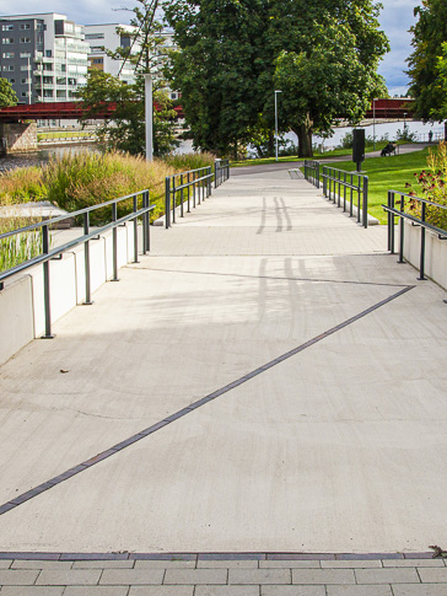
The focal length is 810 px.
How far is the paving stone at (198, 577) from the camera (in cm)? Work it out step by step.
Opposite edges: (164, 576), (227, 576)
True size: about 22.6 cm
Size in the image = 227 - 164 = 63 px
Depth = focal length * true size / size in the image = 810 * 22.6 / 63 = 290.6 cm
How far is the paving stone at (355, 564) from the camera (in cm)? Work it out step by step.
Opposite edges: (320, 564), (381, 563)
True size: about 22.7 cm
Size in the image = sqrt((381 - 320)^2 + (564 - 563)^2) = 61 px
Depth = focal length * true size / size in the image = 810 * 22.7 / 61 = 301.4 cm
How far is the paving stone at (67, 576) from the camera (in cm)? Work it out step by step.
Opposite edges: (37, 577), (99, 578)
True size: about 22.4 cm
Size in the image = sqrt((99 - 37)^2 + (578 - 577)^2) = 62 px
Depth = focal length * true size / size in the image = 810 * 22.4 / 62 = 292.6 cm
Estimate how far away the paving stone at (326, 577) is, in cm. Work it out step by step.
Opposite edges: (291, 576), (354, 576)
True size: about 22.8 cm
Size in the image = 354 - 291 = 63 px
Depth = focal length * true size / size in the image = 810 * 22.8 / 63 = 293.1 cm
